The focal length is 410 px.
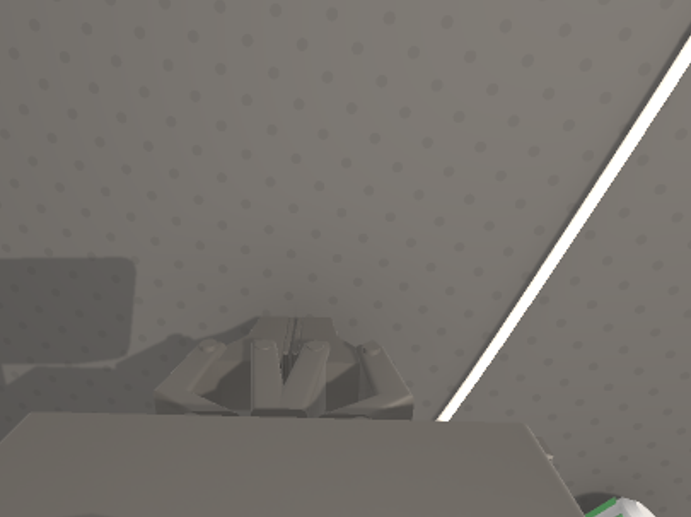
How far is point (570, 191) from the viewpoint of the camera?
121 mm

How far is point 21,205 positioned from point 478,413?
0.17m

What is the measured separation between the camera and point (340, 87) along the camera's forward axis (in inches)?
4.40

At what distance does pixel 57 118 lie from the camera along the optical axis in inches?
4.50

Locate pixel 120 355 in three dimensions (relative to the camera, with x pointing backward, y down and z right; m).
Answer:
(-0.140, 0.035, -0.081)

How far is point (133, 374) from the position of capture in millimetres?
143

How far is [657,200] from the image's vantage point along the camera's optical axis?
12.1 centimetres

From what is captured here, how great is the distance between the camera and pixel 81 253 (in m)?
0.13

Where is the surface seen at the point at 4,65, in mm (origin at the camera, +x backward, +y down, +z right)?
(-110, -54, -95)

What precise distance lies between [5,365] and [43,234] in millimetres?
58

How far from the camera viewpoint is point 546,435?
14.9cm

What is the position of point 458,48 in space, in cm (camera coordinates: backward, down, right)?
(-10.9, -5.3, 2.8)

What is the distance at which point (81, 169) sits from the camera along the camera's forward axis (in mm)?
119

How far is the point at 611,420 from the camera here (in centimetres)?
14.6
